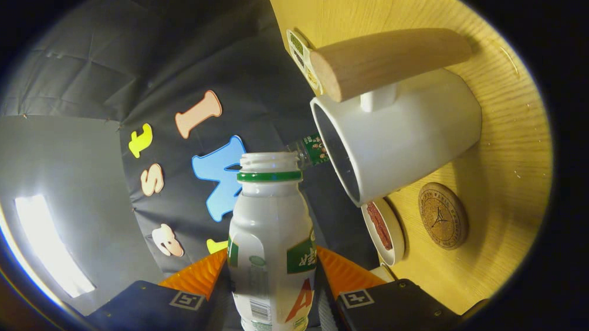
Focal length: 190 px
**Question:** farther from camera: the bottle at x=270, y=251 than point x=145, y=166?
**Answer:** No

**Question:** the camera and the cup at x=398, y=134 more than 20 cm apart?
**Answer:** No

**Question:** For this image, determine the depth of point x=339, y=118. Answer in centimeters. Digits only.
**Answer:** 8.2

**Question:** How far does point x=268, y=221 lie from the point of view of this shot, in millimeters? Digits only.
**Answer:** 91

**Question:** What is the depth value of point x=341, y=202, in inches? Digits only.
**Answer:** 28.3

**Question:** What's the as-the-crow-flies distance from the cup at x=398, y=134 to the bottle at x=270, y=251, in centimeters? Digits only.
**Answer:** 8.9

